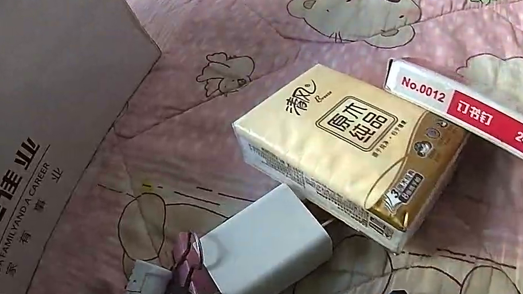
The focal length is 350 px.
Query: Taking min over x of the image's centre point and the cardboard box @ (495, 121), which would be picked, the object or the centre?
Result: The centre
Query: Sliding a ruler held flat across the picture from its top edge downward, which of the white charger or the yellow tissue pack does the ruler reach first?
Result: The yellow tissue pack
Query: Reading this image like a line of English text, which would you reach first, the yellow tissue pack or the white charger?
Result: The white charger
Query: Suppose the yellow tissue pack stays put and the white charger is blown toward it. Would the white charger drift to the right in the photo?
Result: Yes
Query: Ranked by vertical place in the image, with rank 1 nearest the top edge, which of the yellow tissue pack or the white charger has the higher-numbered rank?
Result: The white charger
